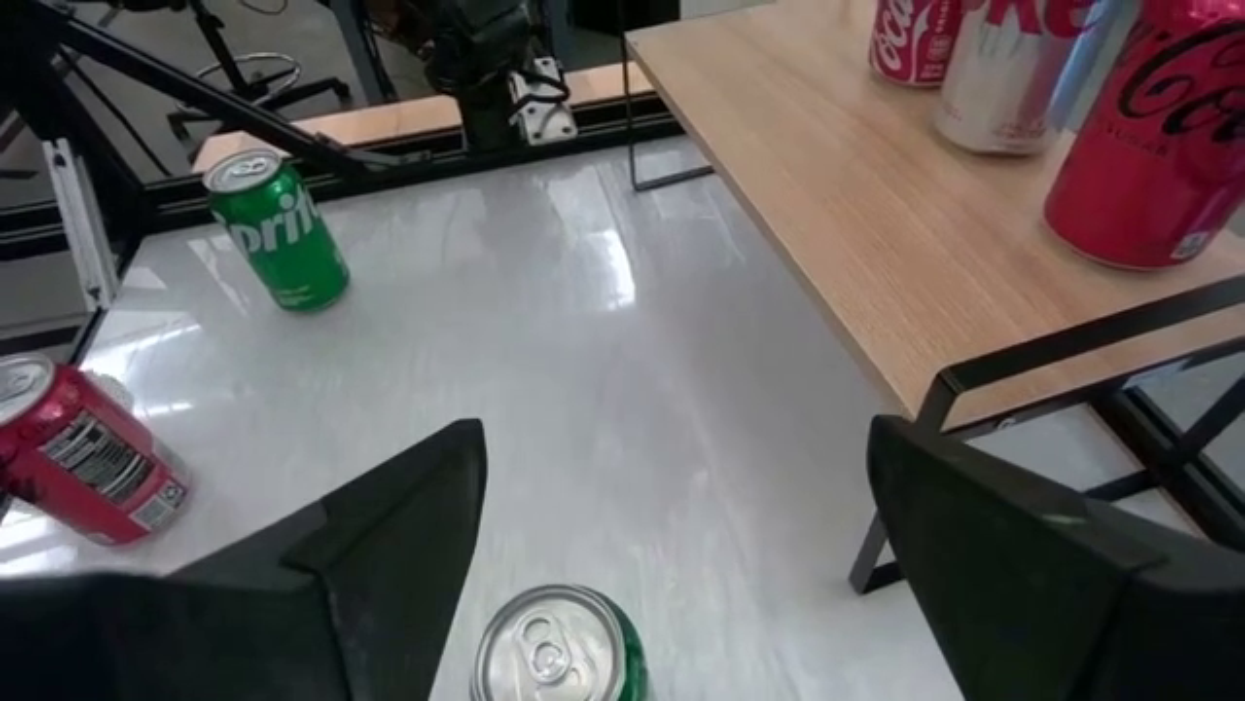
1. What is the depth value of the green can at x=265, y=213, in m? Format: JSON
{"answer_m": 0.464}
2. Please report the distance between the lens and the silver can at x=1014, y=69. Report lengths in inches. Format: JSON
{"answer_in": 12.3}
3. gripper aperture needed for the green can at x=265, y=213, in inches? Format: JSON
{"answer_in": 2.5}
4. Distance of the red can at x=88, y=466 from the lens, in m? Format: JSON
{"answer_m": 0.352}
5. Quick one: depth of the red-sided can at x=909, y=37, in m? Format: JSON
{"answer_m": 0.389}
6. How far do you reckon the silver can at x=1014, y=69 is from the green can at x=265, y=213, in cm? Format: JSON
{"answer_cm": 48.7}
